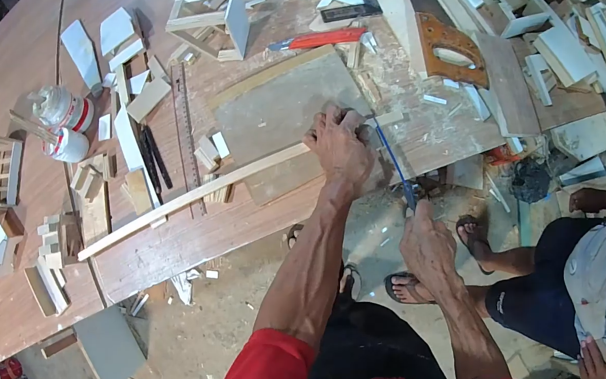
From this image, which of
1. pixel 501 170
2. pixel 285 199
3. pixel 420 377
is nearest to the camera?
pixel 420 377

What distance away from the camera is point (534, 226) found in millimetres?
1198

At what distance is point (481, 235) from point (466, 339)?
107.5 centimetres

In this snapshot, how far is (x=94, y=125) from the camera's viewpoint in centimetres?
55.8

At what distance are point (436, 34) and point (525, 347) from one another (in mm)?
1554

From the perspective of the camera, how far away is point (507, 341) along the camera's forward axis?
3.893ft

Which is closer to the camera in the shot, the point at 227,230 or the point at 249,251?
the point at 227,230

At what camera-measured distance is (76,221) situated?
0.540 m

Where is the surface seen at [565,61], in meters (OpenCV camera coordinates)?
(0.519, -0.299, 0.444)

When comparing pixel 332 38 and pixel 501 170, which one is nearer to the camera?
pixel 332 38

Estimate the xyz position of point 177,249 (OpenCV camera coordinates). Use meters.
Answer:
(-0.222, 0.097, 0.519)

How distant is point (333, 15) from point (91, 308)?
2.444 feet

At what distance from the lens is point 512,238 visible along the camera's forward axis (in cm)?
124.1

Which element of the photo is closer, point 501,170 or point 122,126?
point 122,126

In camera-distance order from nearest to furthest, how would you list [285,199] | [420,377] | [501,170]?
1. [420,377]
2. [285,199]
3. [501,170]

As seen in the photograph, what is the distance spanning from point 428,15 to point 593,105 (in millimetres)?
482

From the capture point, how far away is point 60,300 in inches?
19.91

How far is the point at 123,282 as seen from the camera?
0.519m

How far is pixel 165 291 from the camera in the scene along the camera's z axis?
1274 mm

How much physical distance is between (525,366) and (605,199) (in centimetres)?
118.7

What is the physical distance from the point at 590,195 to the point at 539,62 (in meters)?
0.417

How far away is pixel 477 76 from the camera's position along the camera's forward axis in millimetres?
460

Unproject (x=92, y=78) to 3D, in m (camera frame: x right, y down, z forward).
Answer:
(-0.478, -0.273, 0.570)
